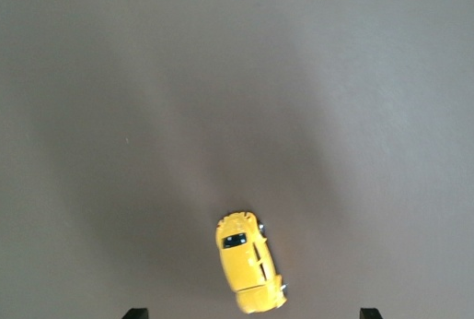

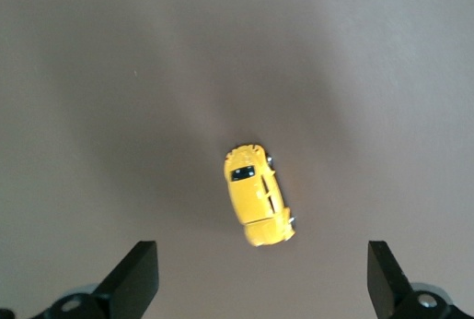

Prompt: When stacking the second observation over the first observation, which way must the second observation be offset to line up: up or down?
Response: down

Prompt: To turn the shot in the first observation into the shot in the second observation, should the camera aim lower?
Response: yes

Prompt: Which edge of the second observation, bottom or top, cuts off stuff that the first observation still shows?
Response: top

